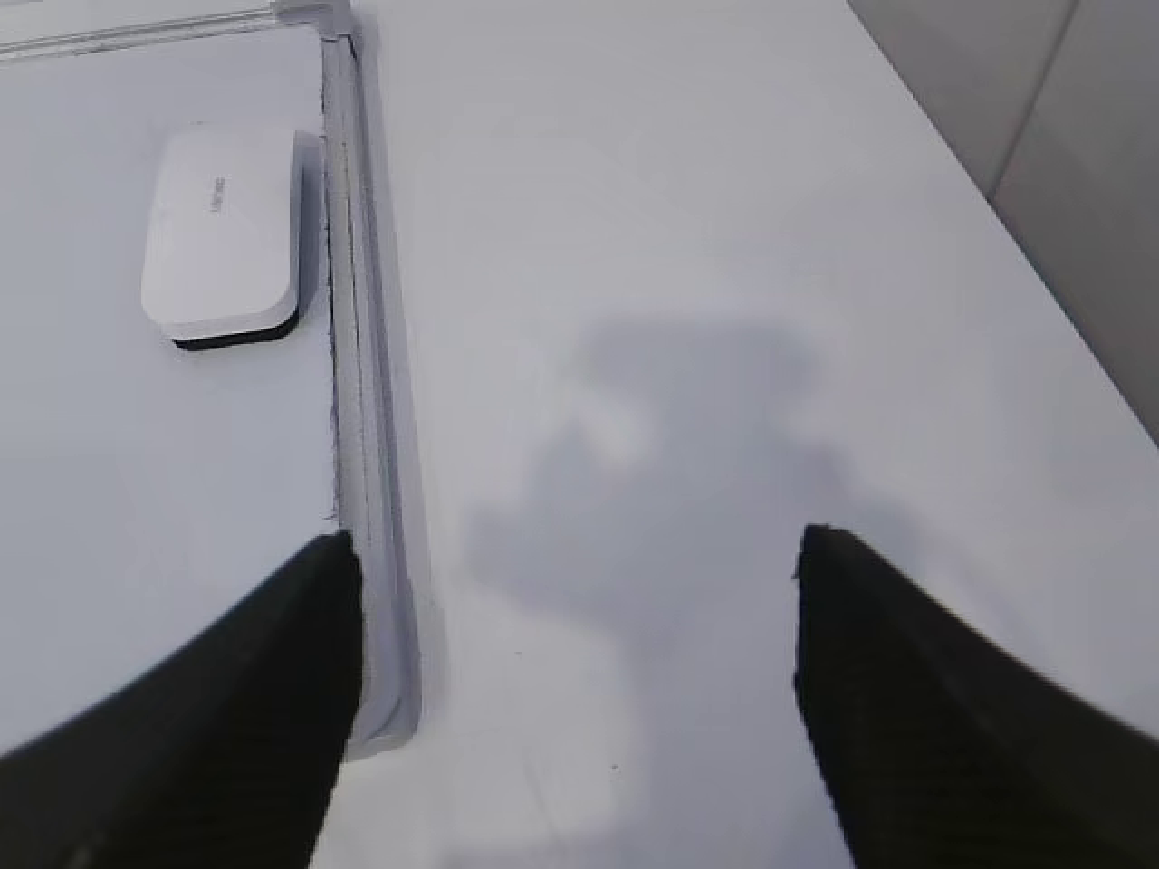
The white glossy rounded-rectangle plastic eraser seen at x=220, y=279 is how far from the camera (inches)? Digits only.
15.0
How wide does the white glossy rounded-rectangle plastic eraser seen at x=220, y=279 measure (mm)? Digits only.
65
